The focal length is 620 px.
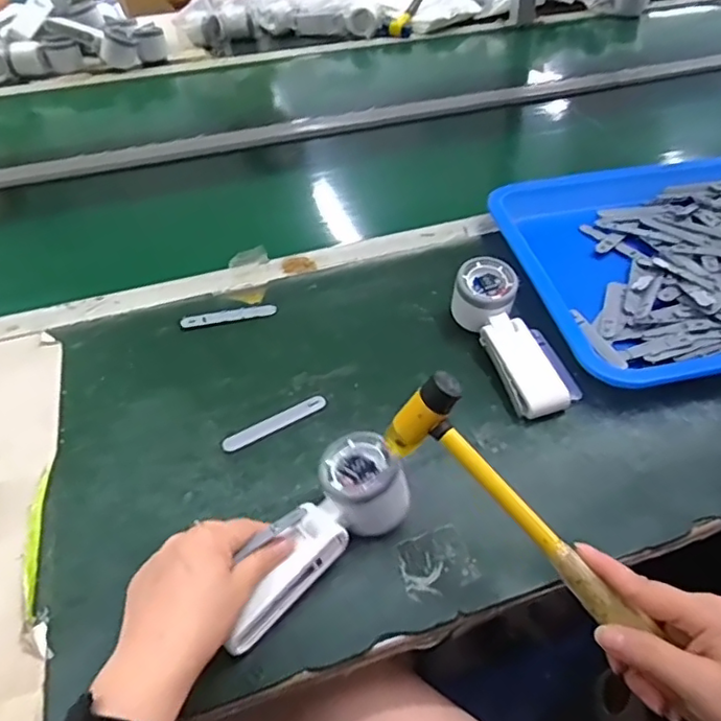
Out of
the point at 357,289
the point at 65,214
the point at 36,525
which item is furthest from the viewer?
the point at 65,214

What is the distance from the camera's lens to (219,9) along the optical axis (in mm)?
1263

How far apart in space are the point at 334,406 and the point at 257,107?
4.043ft

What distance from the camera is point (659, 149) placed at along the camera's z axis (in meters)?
1.571

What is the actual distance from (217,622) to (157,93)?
1169mm

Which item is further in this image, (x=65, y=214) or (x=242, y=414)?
(x=65, y=214)

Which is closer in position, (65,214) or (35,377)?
(35,377)

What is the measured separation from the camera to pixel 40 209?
5.655ft

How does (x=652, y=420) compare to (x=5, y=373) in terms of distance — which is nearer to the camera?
(x=652, y=420)

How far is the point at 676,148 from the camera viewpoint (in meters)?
1.525

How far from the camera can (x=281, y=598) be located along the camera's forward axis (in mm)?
414

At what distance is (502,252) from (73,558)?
494 mm

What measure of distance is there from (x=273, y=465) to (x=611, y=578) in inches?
10.81

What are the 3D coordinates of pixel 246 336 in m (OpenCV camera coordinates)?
(-0.115, -0.024, 0.634)

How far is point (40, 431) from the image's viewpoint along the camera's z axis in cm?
55.8

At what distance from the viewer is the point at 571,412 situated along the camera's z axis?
1.763 feet

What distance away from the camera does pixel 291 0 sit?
1.311 metres

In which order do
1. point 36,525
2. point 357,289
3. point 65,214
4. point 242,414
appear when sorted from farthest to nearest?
point 65,214 → point 357,289 → point 242,414 → point 36,525

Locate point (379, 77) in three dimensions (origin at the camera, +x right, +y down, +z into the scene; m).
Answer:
(0.042, -0.608, 1.323)

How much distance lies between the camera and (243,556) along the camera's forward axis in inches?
16.26

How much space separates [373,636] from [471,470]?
0.133 metres

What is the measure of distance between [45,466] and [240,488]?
16.9 cm

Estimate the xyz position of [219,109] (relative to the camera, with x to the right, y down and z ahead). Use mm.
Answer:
(-362, -649, 1605)
